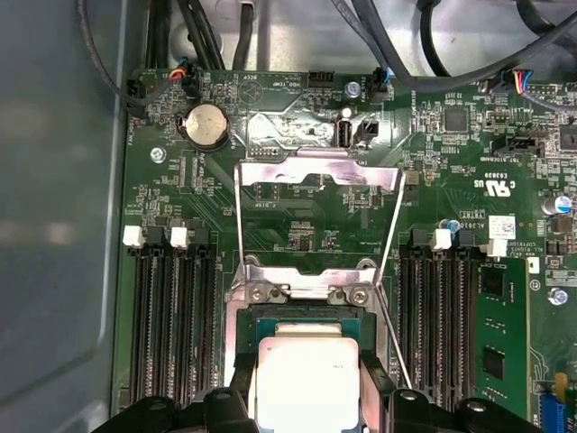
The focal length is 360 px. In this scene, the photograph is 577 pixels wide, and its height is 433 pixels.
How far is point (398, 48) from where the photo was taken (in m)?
0.194

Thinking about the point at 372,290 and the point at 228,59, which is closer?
the point at 372,290

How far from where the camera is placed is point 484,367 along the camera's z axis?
0.508 feet

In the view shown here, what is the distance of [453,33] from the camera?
0.194 m

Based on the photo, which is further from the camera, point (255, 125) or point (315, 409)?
point (255, 125)

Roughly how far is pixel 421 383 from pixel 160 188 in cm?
15.3

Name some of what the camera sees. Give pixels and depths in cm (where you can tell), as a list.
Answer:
- cpu cover (315, 172)
- coin battery (206, 124): 16.9 cm

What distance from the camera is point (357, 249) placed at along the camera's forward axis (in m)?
0.171

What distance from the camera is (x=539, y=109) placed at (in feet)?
0.582

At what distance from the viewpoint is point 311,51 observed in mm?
193

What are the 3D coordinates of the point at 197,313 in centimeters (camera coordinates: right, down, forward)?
(-4.1, 4.3, 16.6)

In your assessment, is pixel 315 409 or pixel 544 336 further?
pixel 544 336

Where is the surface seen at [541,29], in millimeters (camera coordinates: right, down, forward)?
(121, -91, 169)

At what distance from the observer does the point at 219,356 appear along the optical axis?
0.543 ft

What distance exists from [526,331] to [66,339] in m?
0.176

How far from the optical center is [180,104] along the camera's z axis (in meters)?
0.176

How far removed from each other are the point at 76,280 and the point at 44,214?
0.032 meters

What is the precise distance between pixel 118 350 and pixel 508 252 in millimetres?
192
